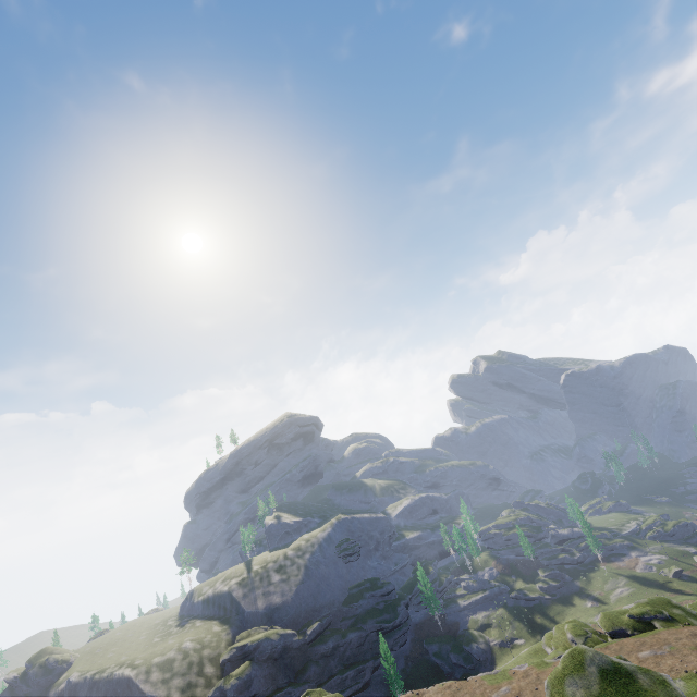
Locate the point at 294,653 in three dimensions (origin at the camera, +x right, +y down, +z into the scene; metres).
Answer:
(-11.60, 65.74, 75.00)

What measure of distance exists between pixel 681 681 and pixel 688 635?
769 cm

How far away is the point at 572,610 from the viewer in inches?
3125

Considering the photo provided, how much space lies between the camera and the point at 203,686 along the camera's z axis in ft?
226

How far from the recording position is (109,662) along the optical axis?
7819 cm

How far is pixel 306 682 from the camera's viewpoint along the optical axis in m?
72.1

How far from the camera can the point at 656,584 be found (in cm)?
7719

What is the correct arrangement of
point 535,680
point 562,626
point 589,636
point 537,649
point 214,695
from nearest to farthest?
point 535,680 < point 589,636 < point 562,626 < point 537,649 < point 214,695

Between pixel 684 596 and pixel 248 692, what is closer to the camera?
pixel 248 692

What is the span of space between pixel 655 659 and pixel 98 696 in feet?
324

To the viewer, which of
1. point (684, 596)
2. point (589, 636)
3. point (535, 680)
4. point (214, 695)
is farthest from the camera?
point (684, 596)

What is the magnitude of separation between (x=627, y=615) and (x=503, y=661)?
4616 centimetres

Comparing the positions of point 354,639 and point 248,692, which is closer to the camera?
point 248,692

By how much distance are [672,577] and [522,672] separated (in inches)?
2587

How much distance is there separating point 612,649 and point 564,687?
1938 centimetres

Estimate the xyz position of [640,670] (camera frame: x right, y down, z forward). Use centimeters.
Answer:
(2247, 2473, 2678)

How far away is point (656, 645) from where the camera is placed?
125 feet

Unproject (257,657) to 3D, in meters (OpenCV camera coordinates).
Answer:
(-18.53, 62.90, 71.00)

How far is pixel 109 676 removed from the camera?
7281cm

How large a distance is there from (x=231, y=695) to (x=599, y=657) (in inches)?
2652

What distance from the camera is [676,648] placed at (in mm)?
36688

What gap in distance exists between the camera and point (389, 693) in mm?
75438
